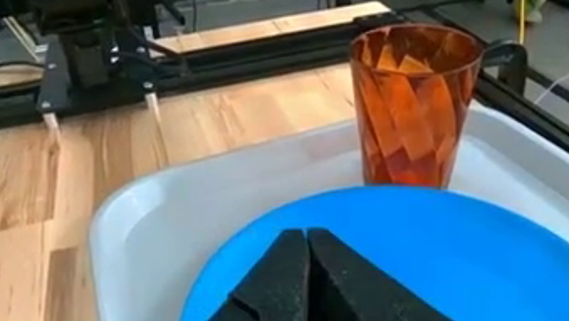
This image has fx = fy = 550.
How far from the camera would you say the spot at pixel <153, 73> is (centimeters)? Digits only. 59.1
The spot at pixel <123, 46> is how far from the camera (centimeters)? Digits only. 59.3
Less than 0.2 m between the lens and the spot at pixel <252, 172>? No
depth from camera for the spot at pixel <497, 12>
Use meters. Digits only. 3.015
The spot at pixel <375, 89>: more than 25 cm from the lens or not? Yes
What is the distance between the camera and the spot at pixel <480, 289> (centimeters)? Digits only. 33.9
